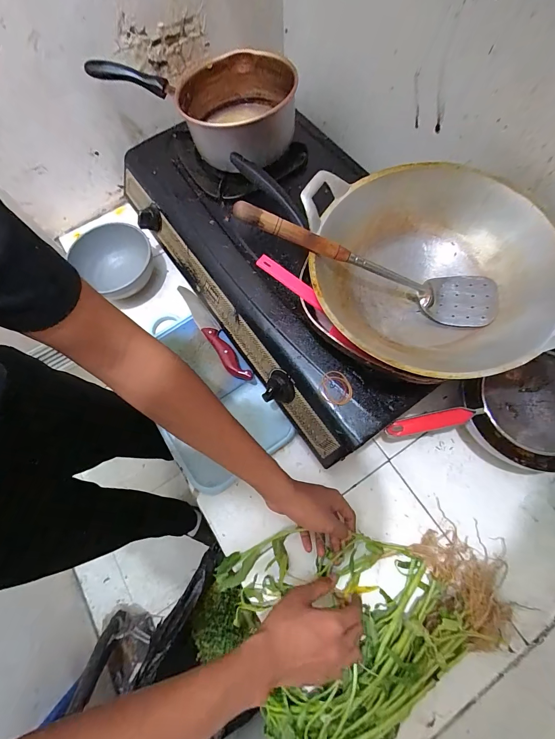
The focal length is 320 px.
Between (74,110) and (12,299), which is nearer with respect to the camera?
(12,299)

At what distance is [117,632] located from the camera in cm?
107.2

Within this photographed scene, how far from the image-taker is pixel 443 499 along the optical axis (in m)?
0.503

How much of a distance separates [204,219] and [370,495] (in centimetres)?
54.9

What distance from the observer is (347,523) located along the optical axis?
45.4cm

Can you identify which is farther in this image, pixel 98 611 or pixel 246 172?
pixel 98 611

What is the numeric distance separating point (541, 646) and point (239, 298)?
2.141 feet

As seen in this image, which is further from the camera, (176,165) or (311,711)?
(176,165)

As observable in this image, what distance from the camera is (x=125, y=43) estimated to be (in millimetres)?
521

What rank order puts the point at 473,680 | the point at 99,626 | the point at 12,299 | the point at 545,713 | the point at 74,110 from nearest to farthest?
the point at 12,299
the point at 545,713
the point at 473,680
the point at 74,110
the point at 99,626

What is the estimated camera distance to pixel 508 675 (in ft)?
1.373

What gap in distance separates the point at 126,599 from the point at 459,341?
1.395m

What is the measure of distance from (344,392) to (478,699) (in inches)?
17.23

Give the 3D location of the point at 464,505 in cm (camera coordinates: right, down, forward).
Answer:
(29.5, 21.6, 50.0)

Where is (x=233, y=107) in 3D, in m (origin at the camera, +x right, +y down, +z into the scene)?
(-0.080, -0.473, 0.571)

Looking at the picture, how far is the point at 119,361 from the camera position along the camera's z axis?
11.87 inches

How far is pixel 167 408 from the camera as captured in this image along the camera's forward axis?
336 mm

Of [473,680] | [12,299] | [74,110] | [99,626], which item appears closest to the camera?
[12,299]

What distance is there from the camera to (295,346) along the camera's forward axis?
47.3cm

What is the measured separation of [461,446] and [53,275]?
0.597 m

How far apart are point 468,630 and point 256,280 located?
0.569 metres

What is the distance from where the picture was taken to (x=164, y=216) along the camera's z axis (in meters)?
0.593

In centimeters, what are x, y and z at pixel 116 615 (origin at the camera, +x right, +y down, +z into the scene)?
(-56.4, 86.2, 110.8)
